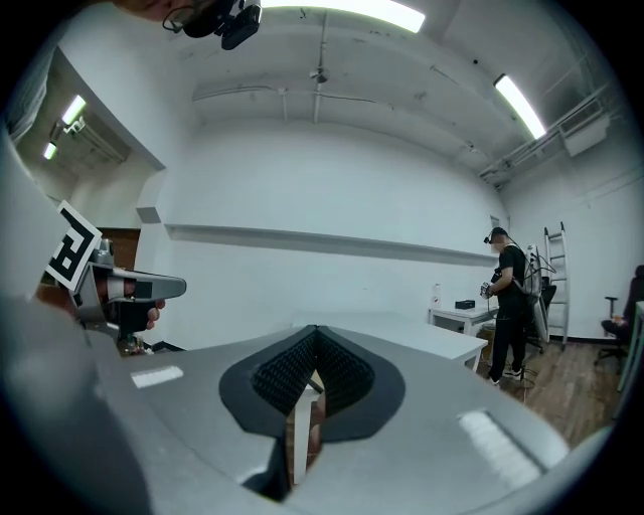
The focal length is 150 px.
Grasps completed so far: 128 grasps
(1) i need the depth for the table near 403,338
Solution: 2.2 feet
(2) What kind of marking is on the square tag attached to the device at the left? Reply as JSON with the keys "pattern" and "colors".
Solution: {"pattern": "blocky square marker code", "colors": ["black", "white"]}
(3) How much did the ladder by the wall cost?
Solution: The photo can't show what the ladder cost, so I can't tell.
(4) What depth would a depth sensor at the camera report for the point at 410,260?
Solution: 4.9 feet
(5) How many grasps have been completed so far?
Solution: 128 grasps have been completed so far.
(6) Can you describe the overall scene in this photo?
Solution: This is a wide, fisheye view of a white-walled room with bright ceiling lights, seen from behind a gripper with dark, textured fingertips. A person in dark clothes stands at a white table on the right, near a ladder, and a second hand-held device is visible on the left. The floor on the right looks like wood.
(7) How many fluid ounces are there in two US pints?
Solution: 32 US fluid ounces
